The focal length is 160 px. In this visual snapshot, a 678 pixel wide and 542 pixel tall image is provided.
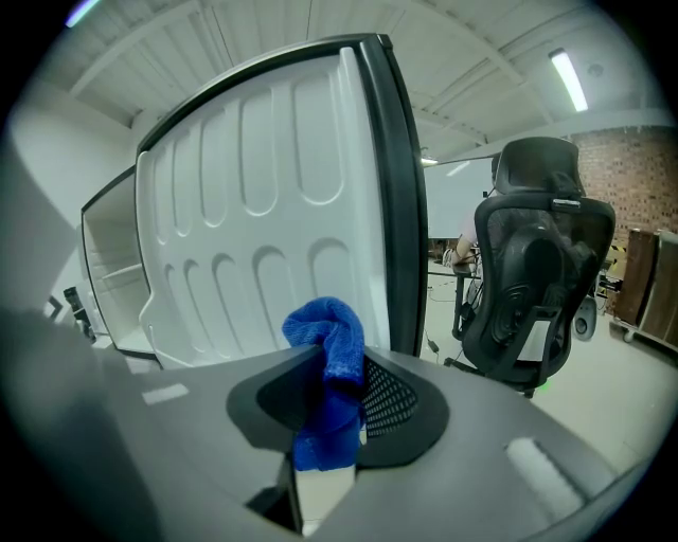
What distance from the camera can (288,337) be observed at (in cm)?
10.9

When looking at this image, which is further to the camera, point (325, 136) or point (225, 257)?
point (225, 257)

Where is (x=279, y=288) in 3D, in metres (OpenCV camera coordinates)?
(-0.064, 0.021, 0.155)

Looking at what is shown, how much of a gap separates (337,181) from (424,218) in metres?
0.08

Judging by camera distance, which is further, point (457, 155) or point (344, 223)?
point (457, 155)

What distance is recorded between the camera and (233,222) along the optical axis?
0.14 meters

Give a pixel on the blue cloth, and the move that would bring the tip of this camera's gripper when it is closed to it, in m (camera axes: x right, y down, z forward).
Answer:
(325, 330), offset (-0.004, -0.010, -0.003)

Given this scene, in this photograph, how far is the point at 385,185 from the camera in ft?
0.36

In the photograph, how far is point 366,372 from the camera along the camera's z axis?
89mm

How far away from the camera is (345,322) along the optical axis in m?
0.10

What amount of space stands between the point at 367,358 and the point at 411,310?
0.06 metres

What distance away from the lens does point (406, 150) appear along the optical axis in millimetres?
102

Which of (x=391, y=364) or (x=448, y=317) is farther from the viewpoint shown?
(x=448, y=317)

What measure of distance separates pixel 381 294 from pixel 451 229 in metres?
2.06

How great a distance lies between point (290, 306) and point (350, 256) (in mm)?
81

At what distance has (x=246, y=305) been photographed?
0.540ft

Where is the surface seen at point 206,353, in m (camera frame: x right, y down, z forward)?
(-0.224, 0.141, 0.198)

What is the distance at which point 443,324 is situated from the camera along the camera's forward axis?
64.55 inches
